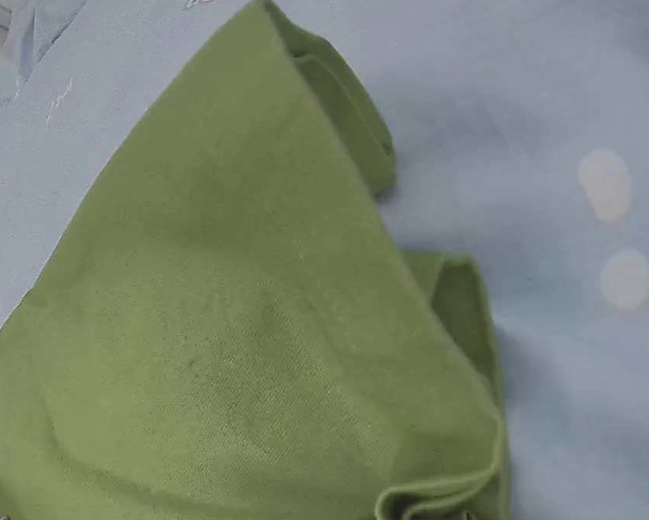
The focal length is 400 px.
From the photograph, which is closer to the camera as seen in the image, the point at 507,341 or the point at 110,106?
the point at 507,341

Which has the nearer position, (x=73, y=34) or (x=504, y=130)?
(x=504, y=130)

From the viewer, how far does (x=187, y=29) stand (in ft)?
0.690

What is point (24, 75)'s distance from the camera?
46.6 cm

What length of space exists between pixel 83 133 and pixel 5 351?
0.176 meters

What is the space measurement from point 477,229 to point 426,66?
2.11 inches

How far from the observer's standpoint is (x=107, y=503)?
9.6 cm

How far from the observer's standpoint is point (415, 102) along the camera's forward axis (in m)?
0.115

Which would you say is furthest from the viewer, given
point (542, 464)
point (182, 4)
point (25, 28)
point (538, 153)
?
point (25, 28)

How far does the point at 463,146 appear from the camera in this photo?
10.3cm

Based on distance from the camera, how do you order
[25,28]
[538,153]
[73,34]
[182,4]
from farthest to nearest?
[25,28], [73,34], [182,4], [538,153]

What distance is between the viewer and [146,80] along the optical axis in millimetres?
218

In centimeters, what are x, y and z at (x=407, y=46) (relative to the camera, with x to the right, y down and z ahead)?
(2.8, -6.5, 12.4)

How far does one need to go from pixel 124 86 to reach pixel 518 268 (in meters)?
0.253

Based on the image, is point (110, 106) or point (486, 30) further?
point (110, 106)

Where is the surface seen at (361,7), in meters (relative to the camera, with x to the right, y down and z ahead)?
(0.018, -0.091, 0.141)

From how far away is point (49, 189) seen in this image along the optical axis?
0.257 meters

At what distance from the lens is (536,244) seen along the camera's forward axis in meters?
0.087

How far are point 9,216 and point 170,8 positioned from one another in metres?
0.247

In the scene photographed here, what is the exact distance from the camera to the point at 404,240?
0.339 feet

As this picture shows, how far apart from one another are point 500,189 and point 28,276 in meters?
0.283

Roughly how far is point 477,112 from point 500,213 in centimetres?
2.9

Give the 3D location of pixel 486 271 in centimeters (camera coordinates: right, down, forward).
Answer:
(3.5, 0.2, 8.9)
